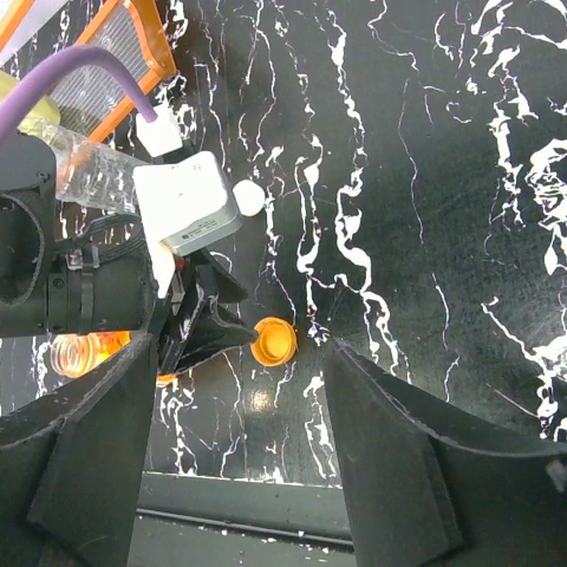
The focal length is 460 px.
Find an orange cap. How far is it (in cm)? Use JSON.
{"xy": [274, 347], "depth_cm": 39.6}
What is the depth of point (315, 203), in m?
0.392
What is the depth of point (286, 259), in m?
0.404
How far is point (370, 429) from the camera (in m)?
0.095
